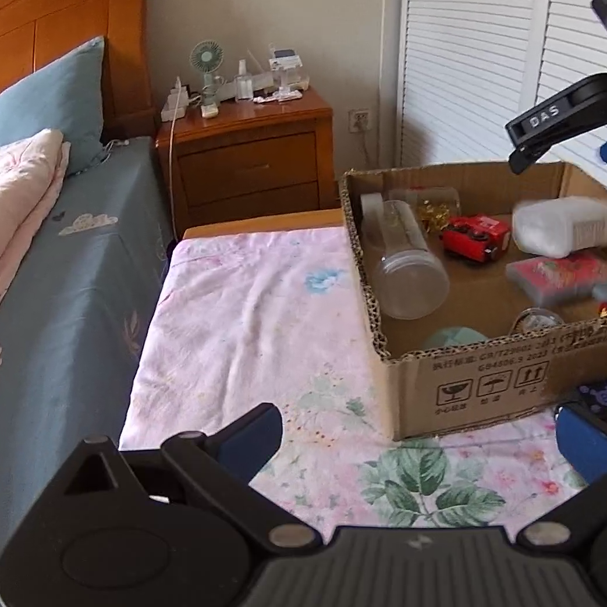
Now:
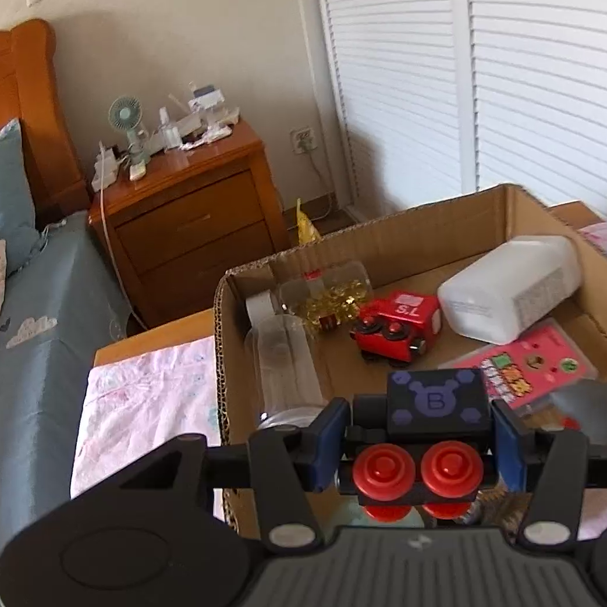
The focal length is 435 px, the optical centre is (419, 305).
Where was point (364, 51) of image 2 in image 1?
[437, 49]
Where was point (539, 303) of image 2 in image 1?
[587, 237]
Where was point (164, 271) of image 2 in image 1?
[213, 208]
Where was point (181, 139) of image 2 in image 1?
[253, 92]
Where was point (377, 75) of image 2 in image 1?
[445, 73]
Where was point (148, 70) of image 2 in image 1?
[232, 23]
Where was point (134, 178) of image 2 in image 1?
[205, 115]
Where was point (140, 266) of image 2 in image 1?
[192, 198]
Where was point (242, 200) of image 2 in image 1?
[301, 158]
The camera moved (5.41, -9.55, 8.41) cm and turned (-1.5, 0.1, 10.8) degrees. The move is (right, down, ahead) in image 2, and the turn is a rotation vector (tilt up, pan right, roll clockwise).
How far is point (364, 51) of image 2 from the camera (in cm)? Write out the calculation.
In image 1: (437, 49)
Lens distortion: too large to triangulate
Depth ≈ 101.2 cm
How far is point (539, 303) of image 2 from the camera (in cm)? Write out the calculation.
In image 1: (587, 237)
Lens distortion: too large to triangulate
Depth ≈ 27.3 cm
